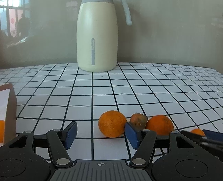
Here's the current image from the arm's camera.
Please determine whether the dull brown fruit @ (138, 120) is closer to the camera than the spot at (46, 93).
yes
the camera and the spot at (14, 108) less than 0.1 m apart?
no
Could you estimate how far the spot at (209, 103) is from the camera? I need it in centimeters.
That's 26.4 cm.
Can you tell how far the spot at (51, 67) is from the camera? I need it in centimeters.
42.9 cm or so.
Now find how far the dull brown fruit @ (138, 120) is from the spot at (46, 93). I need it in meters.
About 0.217 m, straight-line.
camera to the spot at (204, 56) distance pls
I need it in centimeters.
Estimated at 55.3 cm.
